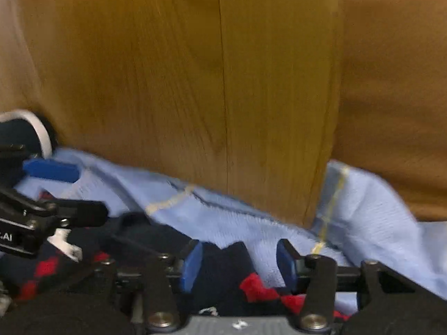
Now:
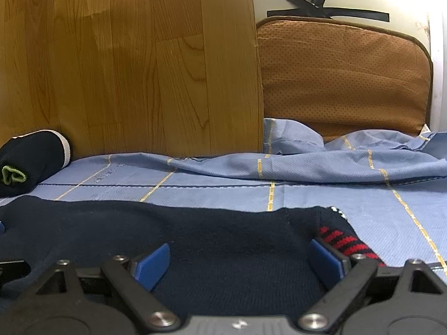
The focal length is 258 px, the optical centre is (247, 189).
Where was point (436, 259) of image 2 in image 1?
out of view
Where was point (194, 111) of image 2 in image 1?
[201, 121]
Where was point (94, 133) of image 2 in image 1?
[73, 123]
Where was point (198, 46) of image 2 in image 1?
out of view
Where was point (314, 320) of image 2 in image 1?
on the gripper
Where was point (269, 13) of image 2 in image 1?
out of view
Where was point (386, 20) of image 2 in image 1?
out of view
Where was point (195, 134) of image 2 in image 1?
[203, 159]
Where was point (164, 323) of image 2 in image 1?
on the gripper
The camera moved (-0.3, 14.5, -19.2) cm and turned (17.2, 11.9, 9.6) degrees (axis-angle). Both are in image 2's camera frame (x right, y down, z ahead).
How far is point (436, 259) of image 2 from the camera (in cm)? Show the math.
In image 1: out of view, so can't triangulate
Depth ≈ 15.8 cm
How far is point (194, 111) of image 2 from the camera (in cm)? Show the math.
In image 1: (201, 121)
Lens distortion: too large to triangulate
Depth ≈ 40.2 cm
